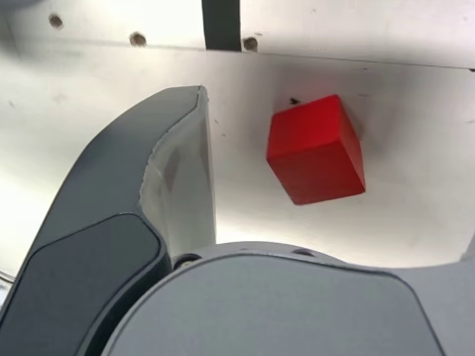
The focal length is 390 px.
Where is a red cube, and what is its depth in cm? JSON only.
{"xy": [314, 154], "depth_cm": 19.7}
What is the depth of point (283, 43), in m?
0.20
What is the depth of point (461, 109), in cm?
20.4
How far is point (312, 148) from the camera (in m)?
0.20
